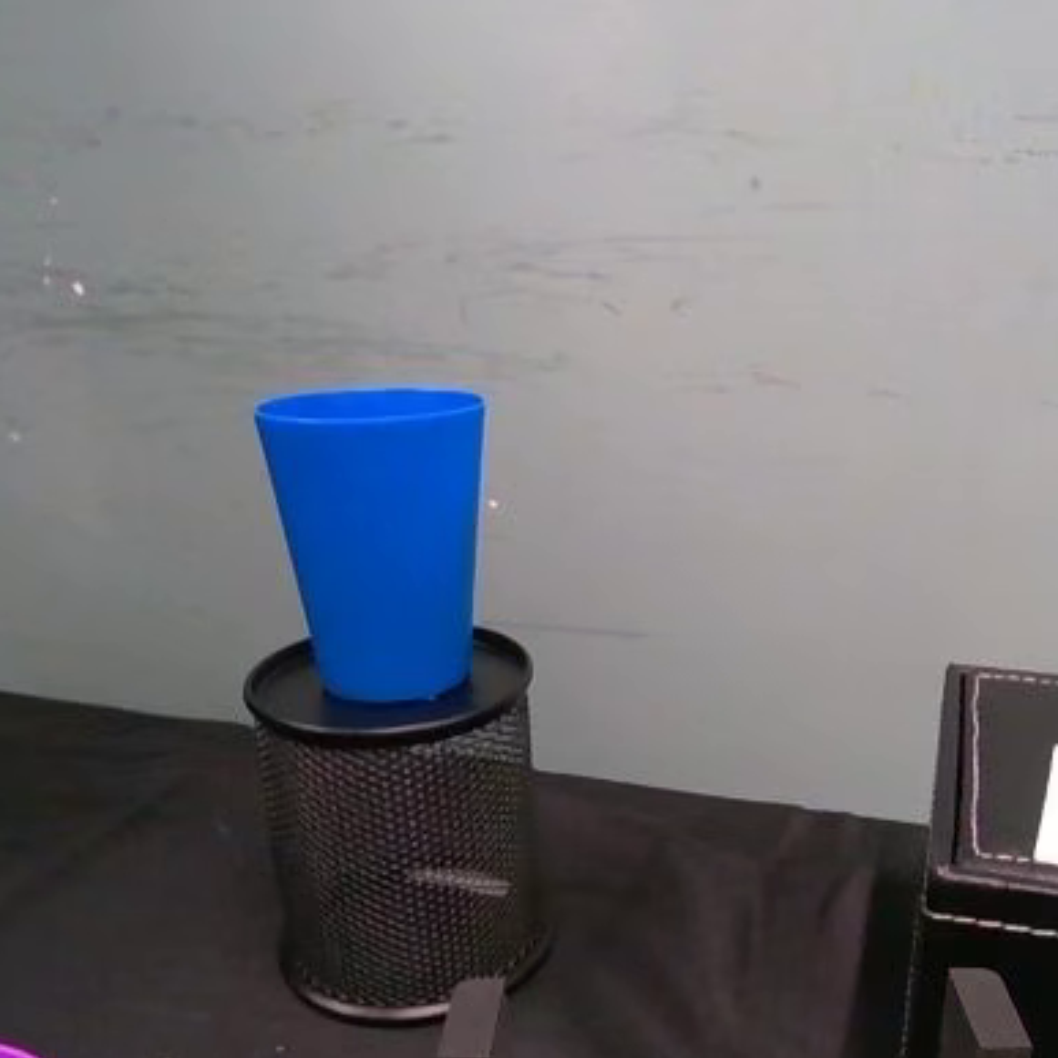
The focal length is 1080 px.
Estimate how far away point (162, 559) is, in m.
0.844
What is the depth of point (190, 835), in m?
0.419
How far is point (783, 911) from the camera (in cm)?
37.2
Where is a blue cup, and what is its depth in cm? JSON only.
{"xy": [378, 466], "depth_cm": 27.4}
